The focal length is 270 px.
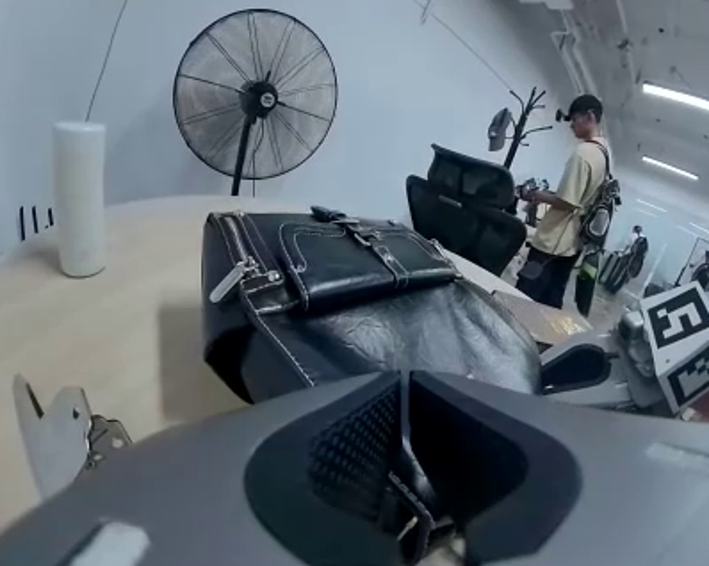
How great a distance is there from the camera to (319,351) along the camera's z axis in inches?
5.97

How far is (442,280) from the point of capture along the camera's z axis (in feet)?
0.87

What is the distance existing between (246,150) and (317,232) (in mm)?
1170

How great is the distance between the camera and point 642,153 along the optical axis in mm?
2341

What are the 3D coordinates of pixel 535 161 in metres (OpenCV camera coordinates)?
(2.237, -1.498, 2.637)

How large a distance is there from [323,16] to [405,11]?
2.099 feet

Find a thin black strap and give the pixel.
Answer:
[421,479]

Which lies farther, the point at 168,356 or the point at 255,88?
the point at 255,88

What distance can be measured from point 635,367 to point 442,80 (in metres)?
2.29

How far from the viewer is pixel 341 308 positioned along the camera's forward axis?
0.20 m

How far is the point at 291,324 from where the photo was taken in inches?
6.53

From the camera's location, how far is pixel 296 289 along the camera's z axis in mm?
180

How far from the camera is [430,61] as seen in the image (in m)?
1.53

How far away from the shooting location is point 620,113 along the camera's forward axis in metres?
2.19

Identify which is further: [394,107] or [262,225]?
[394,107]

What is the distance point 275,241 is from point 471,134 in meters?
2.53

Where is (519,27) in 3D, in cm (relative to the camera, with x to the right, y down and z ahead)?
(158.4, -257.1, 163.3)

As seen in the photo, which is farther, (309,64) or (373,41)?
(373,41)
